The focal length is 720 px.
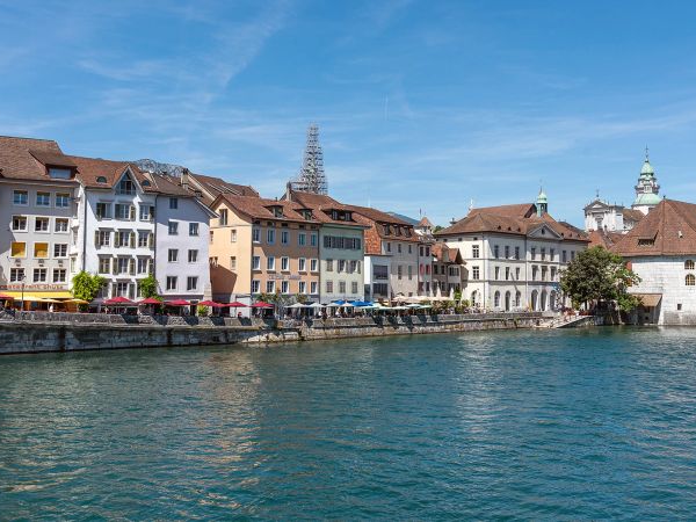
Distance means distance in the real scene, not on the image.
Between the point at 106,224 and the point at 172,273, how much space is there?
710cm

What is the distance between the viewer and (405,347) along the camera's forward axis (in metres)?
58.6

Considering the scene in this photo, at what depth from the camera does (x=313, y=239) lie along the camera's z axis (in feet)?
238

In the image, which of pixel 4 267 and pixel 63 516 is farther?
pixel 4 267

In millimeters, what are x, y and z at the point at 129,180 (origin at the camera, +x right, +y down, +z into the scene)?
(-18145, -6684, 59258)

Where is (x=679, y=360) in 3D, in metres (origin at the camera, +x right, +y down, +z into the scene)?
(23.89, 7.17, 53.30)

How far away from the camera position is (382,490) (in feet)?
68.0

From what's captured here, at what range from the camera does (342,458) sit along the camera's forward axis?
23654 mm

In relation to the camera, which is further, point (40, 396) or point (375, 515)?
point (40, 396)

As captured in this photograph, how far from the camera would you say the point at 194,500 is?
19.3 meters

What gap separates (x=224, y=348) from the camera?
54.4 meters

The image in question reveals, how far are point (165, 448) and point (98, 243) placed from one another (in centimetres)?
3644

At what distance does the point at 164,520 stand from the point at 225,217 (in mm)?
52909

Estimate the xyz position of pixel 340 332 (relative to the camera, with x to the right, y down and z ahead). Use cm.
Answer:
(-71, 644, 6522)

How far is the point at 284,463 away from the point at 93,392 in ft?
47.7

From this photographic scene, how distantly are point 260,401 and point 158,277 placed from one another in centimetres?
3072

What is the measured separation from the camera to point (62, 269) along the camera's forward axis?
56.8 meters

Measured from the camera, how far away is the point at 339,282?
74.7 metres

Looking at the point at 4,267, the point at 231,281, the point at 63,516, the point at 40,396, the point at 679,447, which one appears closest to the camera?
the point at 63,516

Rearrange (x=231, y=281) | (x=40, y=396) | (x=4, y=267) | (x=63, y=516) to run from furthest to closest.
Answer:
(x=231, y=281) → (x=4, y=267) → (x=40, y=396) → (x=63, y=516)

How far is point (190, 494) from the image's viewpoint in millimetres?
19757

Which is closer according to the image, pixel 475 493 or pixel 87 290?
pixel 475 493

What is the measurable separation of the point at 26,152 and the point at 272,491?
48.6 meters
